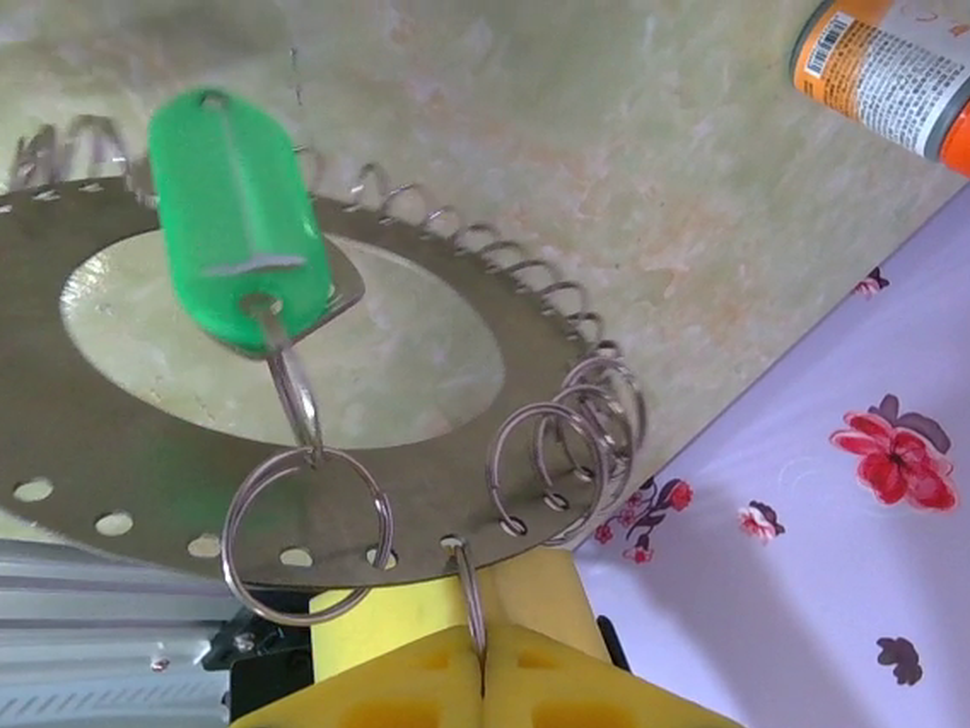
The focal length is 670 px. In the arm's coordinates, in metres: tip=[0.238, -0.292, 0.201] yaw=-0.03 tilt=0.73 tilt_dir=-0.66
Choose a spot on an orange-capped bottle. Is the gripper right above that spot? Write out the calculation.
Orange-capped bottle: at (928, 81)
Going straight down, the gripper lands at: (107, 91)
Offset right in the image ≈ 0.316 m
Offset up in the image ≈ -0.055 m
Image right, in the arm's axes = (cos(yaw), sin(yaw)) = (cos(-0.03), sin(-0.03)) = (1.000, -0.030)
Image up, in the arm's axes = (-sin(yaw), cos(yaw)) = (0.030, 1.000)
Move = offset right × image right + offset up × image up = 0.316 × (1.000, -0.030) + (-0.055) × (0.030, 1.000) = (0.314, -0.064) m
New position = tip + move = (0.238, -0.292) + (0.314, -0.064) = (0.552, -0.356) m
Distance to move = √(0.314² + (-0.064)²) = 0.320 m
Lined up (within 0.02 m)? 0.320 ≥ 0.02, so no
